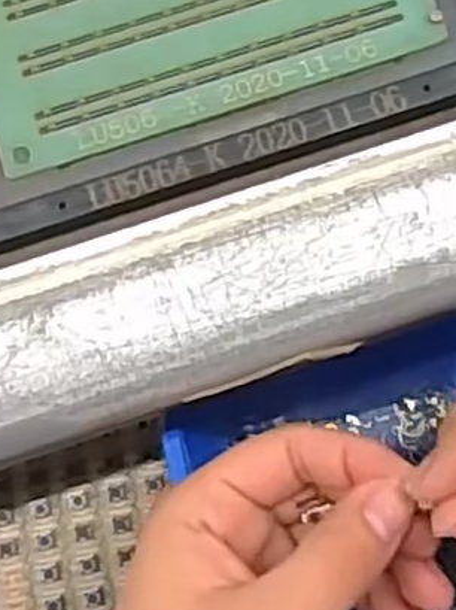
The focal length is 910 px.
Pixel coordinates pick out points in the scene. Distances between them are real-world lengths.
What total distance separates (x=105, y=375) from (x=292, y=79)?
102 mm

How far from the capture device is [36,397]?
25.0 centimetres

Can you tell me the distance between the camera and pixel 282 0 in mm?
272

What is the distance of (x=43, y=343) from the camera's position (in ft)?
0.824

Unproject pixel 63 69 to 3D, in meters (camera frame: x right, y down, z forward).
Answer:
(-0.050, -0.072, 0.271)

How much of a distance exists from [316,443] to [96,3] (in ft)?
0.481

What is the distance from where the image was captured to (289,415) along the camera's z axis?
34.7cm

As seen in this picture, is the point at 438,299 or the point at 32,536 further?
the point at 32,536

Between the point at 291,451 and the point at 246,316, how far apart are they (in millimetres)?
38

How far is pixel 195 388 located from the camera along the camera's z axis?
0.822 feet

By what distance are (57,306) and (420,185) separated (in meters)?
0.106

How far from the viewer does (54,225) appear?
0.840 ft

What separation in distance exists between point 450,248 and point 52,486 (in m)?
0.179

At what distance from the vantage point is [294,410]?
348 millimetres

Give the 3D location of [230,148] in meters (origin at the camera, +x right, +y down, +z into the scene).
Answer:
(0.001, -0.045, 0.256)

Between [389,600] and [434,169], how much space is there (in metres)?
0.115

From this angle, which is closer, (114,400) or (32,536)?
(114,400)

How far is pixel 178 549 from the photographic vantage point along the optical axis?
245 mm

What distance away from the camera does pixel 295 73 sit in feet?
0.875

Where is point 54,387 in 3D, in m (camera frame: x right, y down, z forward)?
(-0.046, 0.021, 0.250)
